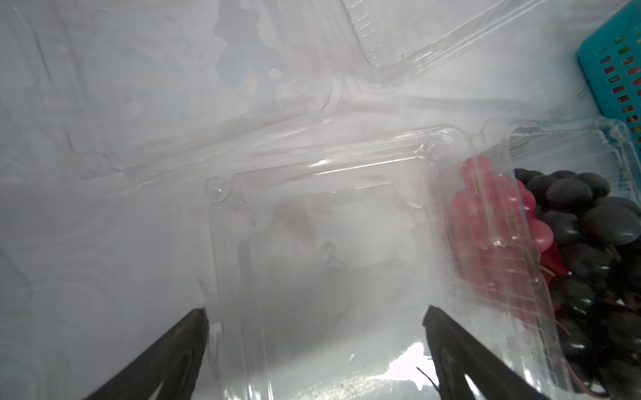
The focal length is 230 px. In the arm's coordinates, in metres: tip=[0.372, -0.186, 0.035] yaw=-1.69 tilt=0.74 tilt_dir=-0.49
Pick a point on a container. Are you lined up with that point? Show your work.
Container: pixel (339, 231)
Where the gripper would land if lowered vertically: (303, 307)
Error right in the image ≈ 0.022 m
Error up in the image ≈ 0.038 m
Image right, in the arm's axes = (cos(yaw), sin(yaw)) = (cos(-1.69), sin(-1.69)) = (-0.119, -0.993)
Image up, in the arm's axes = (-sin(yaw), cos(yaw)) = (0.993, -0.119)
Move = error right · image right + error up · image up = 0.022 · (-0.119, -0.993) + 0.038 · (0.993, -0.119) = (0.035, -0.026) m
Target = tip + move = (0.372, -0.186) + (0.035, -0.026) = (0.407, -0.212) m
Distance to move = √(0.035² + (-0.026)²) = 0.044 m
Lined up (within 0.02 m)? 0.044 ≥ 0.02, so no
